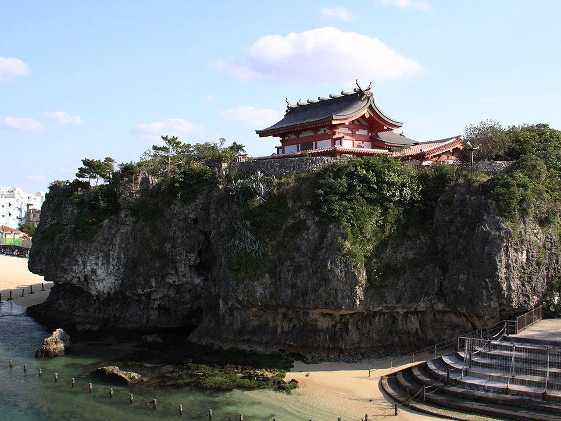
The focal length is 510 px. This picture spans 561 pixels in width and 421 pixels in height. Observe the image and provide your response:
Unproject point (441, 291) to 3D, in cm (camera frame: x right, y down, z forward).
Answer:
(975, 491, 3141)

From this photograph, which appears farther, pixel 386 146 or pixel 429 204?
pixel 386 146

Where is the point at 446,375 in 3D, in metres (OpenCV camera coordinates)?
(8.12, 8.06, 25.40)

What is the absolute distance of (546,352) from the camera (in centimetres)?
2464

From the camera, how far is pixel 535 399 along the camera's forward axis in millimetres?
22688

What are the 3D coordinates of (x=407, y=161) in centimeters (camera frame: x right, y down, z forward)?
(950, -365, 3865)

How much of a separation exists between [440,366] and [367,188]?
12.0m

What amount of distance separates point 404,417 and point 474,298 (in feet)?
31.4

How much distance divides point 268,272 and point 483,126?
76.1ft

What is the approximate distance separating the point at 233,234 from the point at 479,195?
16.2 m

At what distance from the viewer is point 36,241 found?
46937mm

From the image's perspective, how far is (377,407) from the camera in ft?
80.0

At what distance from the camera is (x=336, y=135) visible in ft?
135

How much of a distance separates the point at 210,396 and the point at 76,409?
6.55 meters

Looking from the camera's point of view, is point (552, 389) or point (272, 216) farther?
point (272, 216)

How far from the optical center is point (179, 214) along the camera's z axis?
39.8 meters

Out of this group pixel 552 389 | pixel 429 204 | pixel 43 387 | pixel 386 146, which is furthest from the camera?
pixel 386 146

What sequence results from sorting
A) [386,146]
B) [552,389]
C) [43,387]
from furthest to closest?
[386,146] > [43,387] > [552,389]

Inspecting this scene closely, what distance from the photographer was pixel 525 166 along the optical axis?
3446 centimetres

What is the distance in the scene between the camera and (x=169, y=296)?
1627 inches

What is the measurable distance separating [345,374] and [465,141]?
23.8m

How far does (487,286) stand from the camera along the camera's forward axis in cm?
2947
